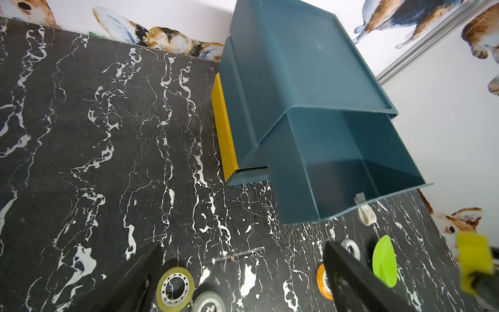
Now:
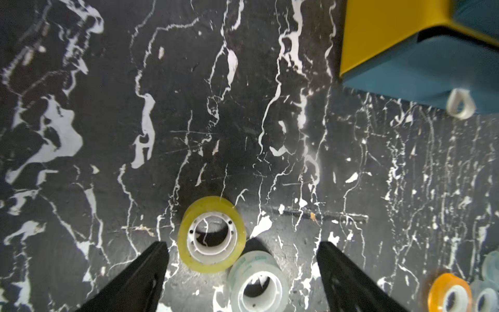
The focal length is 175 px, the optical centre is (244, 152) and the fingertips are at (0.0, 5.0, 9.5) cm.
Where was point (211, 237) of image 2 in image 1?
[175, 292]
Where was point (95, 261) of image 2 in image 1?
out of view
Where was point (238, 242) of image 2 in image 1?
[190, 287]
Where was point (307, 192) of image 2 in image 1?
[225, 246]
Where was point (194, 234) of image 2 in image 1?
[165, 293]
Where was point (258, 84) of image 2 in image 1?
[187, 200]
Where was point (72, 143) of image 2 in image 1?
[91, 266]
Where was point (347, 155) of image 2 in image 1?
[242, 218]
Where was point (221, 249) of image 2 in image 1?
[182, 295]
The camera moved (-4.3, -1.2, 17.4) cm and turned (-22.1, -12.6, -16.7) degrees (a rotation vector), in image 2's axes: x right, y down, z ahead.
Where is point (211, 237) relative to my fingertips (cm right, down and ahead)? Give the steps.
In image 1: (175, 292)
Lens distortion: small, but non-square pixels can throw off triangulation
Depth ≈ 14.2 cm
Right of the camera ≈ -2.7 cm
Down from the camera ≈ 6.5 cm
Offset = (right, down, depth) - fingertips = (-2.7, 6.5, 14.2) - (0.0, 5.0, 9.5) = (-2.7, 1.5, 4.7) cm
Would closing now pinch that exact spot? no
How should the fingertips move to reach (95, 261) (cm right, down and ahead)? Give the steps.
In image 1: out of view, so can't triangulate
Depth ≈ 12.3 cm
Right of the camera ≈ -10.5 cm
Down from the camera ≈ 7.2 cm
Offset = (right, down, depth) - fingertips = (-10.5, 7.2, 12.3) - (0.0, 5.0, 9.5) = (-10.5, 2.2, 2.8) cm
Would closing now pinch that exact spot? no
